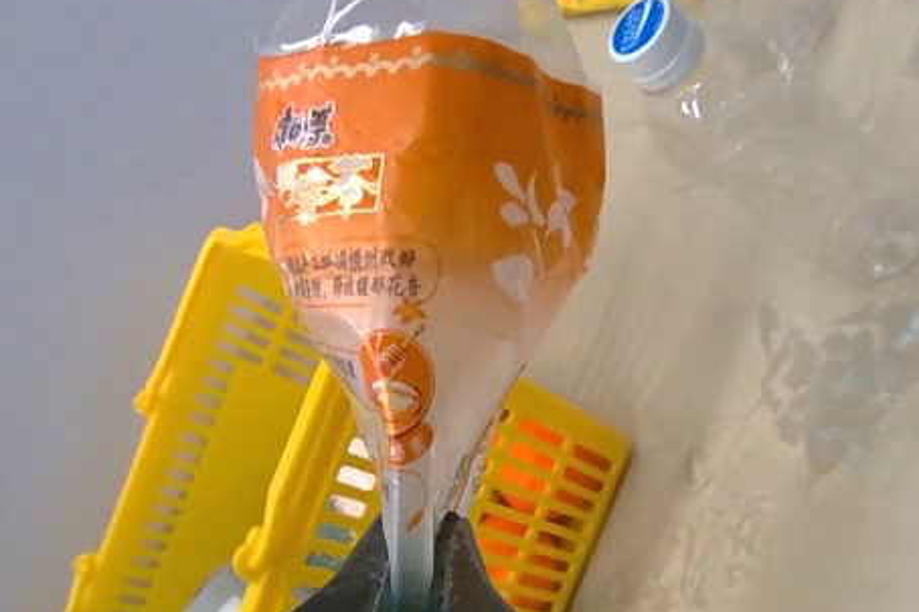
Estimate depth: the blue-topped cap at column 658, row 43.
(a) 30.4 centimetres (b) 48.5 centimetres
a

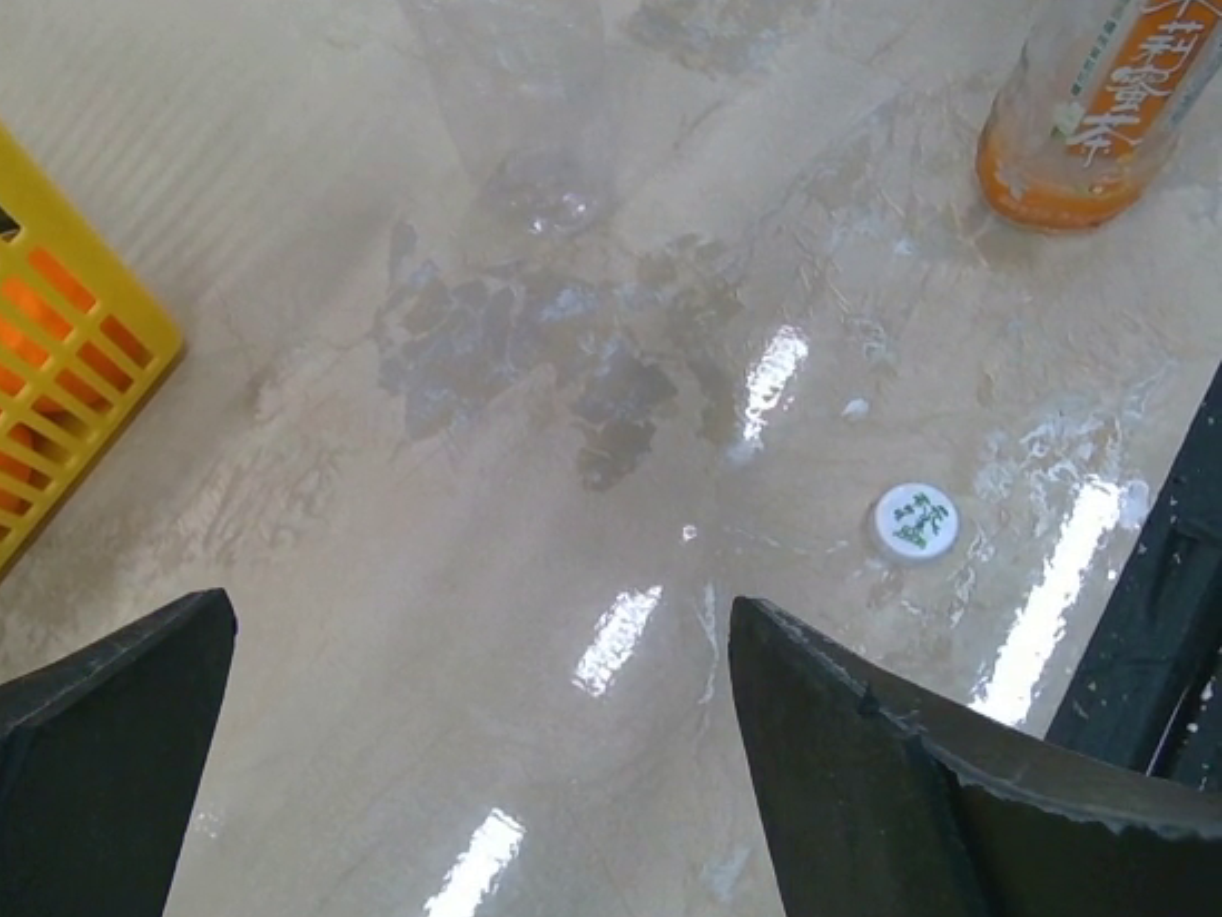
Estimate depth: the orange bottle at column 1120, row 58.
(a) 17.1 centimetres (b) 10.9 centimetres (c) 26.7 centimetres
c

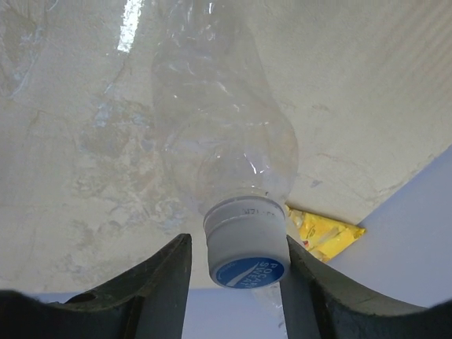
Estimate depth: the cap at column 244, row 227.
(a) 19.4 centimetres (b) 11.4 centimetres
b

